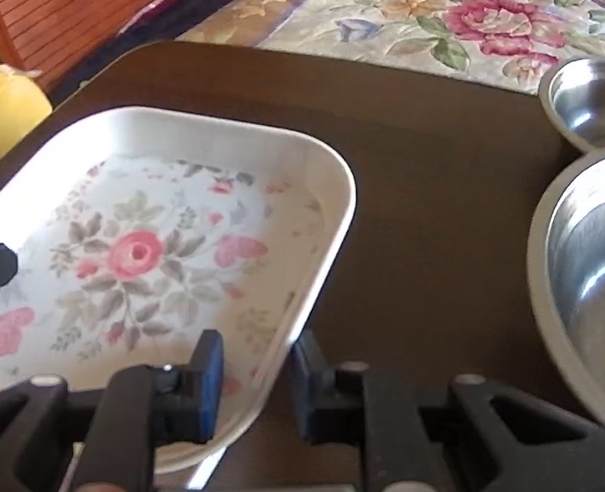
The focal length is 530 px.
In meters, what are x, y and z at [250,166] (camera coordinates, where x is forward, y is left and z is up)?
(0.194, 0.019, 0.029)

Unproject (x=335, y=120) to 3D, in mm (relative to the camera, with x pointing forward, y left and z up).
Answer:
(365, -24, 88)

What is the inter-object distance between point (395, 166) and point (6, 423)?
0.283 meters

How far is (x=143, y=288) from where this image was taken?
16.6cm

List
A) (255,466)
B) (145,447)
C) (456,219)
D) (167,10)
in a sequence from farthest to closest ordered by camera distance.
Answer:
(167,10), (456,219), (255,466), (145,447)

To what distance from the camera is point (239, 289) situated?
0.538ft

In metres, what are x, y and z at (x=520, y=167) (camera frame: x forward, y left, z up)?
(0.310, -0.138, 0.048)

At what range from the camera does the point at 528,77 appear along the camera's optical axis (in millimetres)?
826

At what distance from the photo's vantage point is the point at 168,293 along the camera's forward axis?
0.165 m

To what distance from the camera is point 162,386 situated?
92 millimetres

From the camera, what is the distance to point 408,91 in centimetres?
37.9

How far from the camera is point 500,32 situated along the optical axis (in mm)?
934

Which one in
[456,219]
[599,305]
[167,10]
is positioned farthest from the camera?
[167,10]

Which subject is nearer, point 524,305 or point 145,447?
point 145,447

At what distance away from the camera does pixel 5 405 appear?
0.249 ft

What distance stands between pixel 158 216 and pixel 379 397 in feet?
0.406

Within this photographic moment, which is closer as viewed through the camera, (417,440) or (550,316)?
(417,440)

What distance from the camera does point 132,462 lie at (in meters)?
0.065

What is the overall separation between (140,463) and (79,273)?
0.122 meters

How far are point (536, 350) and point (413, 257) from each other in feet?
0.271

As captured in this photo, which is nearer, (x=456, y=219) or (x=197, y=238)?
(x=197, y=238)

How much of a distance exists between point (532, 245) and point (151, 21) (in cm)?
99.3
